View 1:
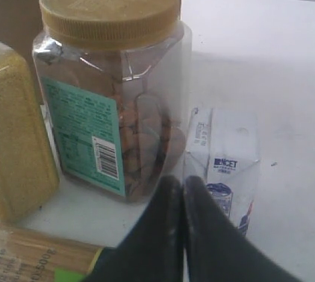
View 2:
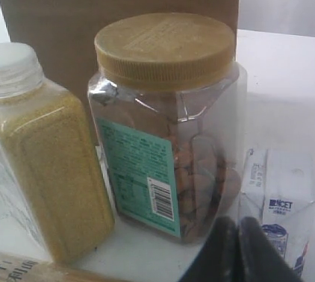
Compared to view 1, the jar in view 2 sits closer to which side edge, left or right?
right

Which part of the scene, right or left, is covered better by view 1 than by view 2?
right

